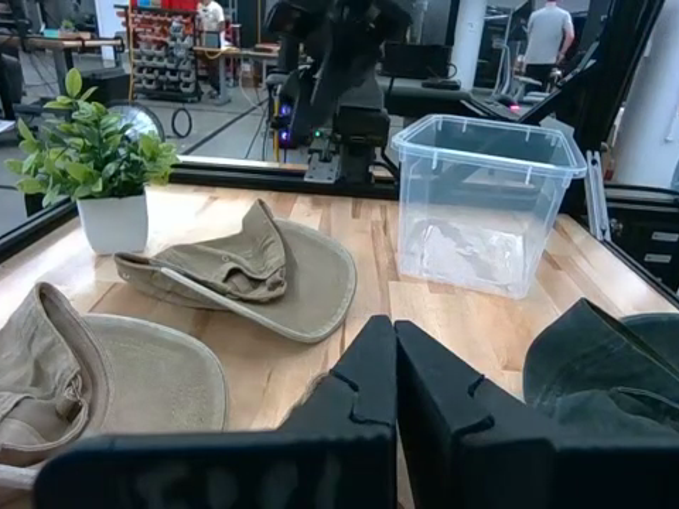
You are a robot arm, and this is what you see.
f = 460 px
Suppose the planner flips the frame vertically. Which side, left or right, holds the bin near column 488, row 170? right
To move the tan hat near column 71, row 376 away from the middle of the image, do I slide it left or right? left
